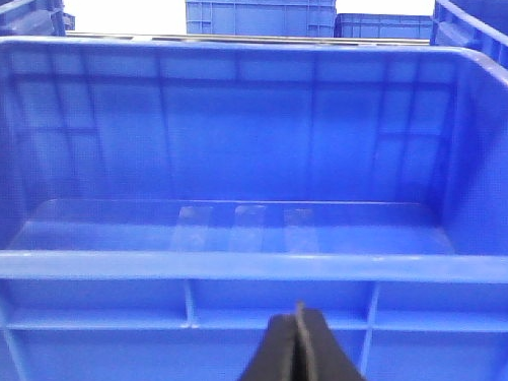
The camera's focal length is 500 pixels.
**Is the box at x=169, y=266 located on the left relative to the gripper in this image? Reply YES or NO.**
YES.

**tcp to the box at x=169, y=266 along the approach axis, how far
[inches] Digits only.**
2.4

